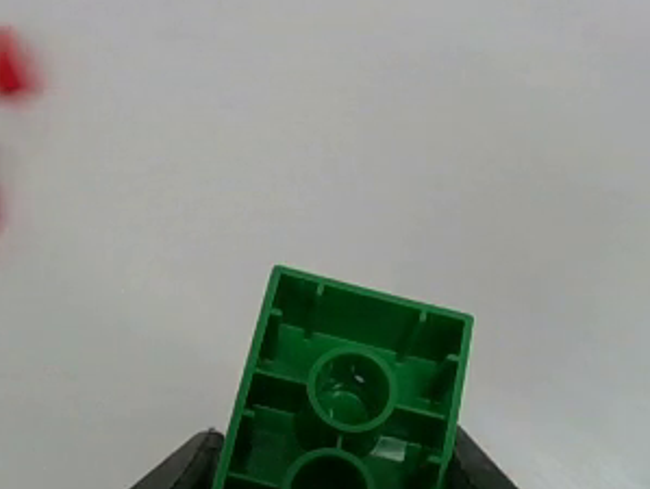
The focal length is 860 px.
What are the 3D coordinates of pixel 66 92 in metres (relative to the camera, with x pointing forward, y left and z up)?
(0.412, 0.119, 0.069)

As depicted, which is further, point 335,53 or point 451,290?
point 335,53

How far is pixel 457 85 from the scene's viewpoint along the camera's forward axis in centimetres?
38.6

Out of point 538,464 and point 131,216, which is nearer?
point 538,464

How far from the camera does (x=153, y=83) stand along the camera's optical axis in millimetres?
407

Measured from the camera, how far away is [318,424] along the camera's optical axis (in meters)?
0.12

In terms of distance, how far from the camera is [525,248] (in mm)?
359

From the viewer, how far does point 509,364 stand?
0.34 metres

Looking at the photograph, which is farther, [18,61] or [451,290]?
[18,61]

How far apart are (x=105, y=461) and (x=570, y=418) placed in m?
0.19

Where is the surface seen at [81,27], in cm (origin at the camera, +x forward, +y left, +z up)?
(42.1, 11.4, 10.1)

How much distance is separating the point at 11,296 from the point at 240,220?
107 millimetres

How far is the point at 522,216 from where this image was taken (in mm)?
364

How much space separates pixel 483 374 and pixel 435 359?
21.6cm

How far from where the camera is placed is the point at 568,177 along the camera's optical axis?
1.203 feet

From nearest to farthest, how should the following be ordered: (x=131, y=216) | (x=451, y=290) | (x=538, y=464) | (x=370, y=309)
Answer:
(x=370, y=309), (x=538, y=464), (x=451, y=290), (x=131, y=216)

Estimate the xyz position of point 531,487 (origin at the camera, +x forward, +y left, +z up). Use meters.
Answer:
(0.329, -0.082, -0.096)

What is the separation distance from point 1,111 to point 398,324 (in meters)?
0.33

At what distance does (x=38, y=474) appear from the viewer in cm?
35.7

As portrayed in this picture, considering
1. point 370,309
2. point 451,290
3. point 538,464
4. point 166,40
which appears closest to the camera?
point 370,309

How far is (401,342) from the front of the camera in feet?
0.45

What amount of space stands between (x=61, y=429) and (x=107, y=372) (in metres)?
0.03

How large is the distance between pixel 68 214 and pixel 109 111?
51 mm
